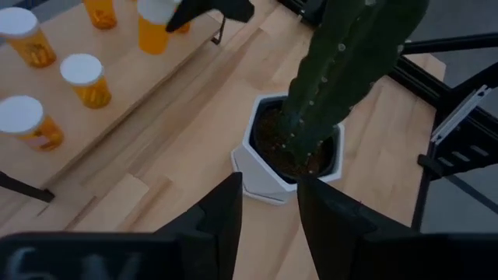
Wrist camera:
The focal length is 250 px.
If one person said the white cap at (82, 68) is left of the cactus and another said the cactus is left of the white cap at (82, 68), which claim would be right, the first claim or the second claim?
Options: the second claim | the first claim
the first claim
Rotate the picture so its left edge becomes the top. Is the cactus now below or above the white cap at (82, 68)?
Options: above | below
below
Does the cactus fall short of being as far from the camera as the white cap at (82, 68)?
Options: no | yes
yes
